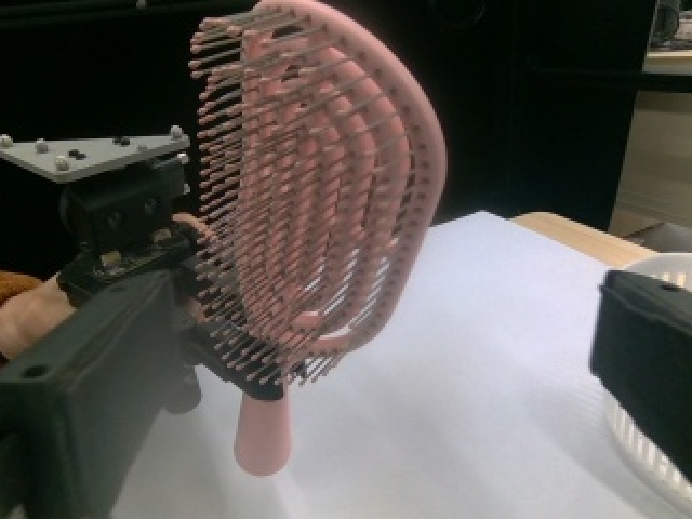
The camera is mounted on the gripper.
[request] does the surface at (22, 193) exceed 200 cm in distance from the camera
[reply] no
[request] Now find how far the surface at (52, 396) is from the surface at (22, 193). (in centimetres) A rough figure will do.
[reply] 126
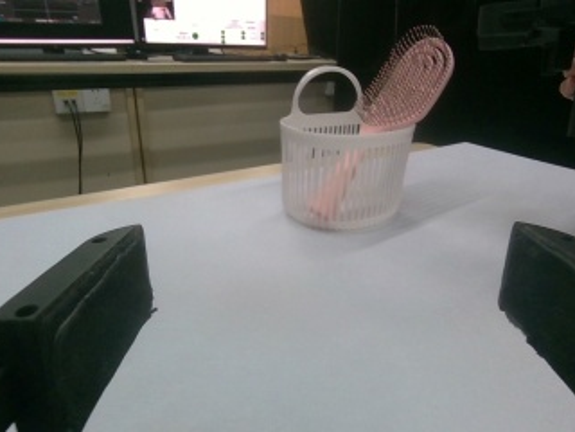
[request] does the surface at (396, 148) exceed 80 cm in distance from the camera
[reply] no
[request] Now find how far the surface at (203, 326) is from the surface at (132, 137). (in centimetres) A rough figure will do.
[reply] 133
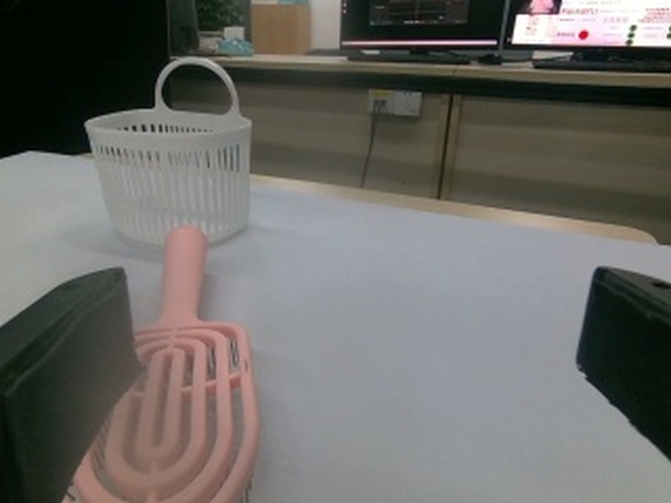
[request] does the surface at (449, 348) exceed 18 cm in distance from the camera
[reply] yes
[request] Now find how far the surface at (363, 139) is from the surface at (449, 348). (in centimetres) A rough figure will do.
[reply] 137
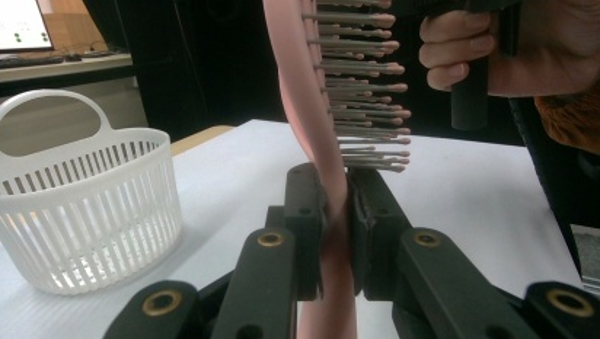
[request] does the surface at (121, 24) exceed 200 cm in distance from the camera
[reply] no
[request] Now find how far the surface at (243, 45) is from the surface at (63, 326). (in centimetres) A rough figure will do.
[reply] 124
